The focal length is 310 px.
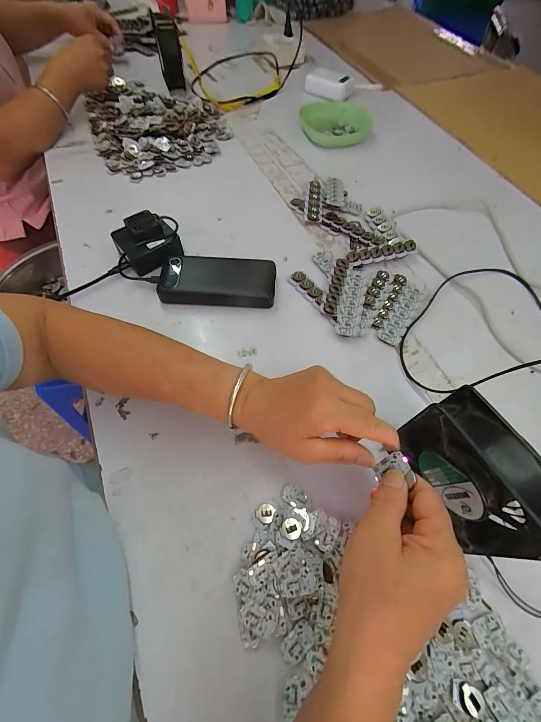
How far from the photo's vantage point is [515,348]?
0.420 meters

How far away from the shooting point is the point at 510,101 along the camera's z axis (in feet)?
3.102

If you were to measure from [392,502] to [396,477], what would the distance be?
2.3 centimetres

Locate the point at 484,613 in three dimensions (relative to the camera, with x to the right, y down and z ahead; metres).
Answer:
(0.185, 0.218, 0.267)

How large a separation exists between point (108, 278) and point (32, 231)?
485 millimetres

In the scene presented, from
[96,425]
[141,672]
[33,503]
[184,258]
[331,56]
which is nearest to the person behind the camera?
[33,503]

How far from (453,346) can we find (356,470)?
0.722 ft

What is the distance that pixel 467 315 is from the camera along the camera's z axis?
16.81 inches

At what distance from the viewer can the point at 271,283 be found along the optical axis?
426 mm

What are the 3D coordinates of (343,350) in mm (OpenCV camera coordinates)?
(94, -14, 399)

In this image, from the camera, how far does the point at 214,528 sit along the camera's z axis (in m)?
0.296

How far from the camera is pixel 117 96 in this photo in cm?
66.7

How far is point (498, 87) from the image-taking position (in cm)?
91.3

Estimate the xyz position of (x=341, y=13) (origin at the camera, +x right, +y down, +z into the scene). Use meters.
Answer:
(0.264, -1.286, 1.147)

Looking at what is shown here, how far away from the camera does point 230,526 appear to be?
0.297 metres

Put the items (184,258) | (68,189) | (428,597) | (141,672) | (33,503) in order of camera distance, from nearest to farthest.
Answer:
1. (428,597)
2. (33,503)
3. (141,672)
4. (184,258)
5. (68,189)

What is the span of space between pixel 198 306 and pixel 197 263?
0.062 meters

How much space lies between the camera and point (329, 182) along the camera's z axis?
57.0 cm

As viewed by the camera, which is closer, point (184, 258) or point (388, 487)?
point (388, 487)

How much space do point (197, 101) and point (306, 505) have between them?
0.840 m

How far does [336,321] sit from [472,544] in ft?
0.890

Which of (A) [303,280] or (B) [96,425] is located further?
(A) [303,280]

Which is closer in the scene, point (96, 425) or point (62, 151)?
point (96, 425)
